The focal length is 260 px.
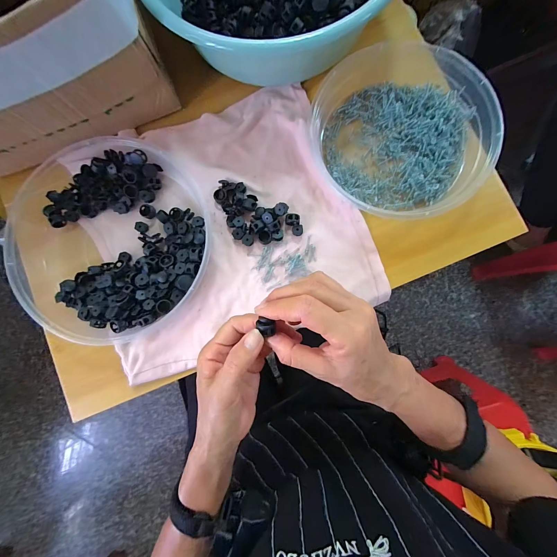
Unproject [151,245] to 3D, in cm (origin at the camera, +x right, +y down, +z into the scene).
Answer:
(-15.4, -4.0, 31.4)

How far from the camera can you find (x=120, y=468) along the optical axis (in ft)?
2.637

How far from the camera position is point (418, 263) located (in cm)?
31.4

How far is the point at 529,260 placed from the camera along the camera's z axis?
697 mm

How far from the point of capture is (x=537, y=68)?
656 mm

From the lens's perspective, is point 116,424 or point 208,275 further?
point 116,424

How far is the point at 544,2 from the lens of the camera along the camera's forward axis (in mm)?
606

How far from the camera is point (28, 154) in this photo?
31.5 centimetres

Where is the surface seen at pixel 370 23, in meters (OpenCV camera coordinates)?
(0.123, -0.341, 0.345)

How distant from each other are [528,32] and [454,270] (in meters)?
0.624

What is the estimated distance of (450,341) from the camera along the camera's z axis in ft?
2.682

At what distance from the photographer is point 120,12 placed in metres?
0.227

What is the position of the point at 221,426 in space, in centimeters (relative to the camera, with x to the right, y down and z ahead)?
(-4.8, 12.3, 21.5)

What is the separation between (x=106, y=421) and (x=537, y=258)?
133.2 cm

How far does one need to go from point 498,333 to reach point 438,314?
18.6 centimetres

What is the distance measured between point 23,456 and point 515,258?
63.16 inches

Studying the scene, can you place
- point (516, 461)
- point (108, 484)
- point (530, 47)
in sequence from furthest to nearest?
point (108, 484), point (530, 47), point (516, 461)

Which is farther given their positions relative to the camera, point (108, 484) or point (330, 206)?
point (108, 484)

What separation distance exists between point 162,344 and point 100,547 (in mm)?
998

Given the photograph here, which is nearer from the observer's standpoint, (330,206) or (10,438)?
(330,206)

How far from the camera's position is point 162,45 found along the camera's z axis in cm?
30.4

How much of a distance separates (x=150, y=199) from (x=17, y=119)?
0.139m

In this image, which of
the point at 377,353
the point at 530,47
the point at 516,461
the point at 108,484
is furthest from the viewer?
the point at 108,484
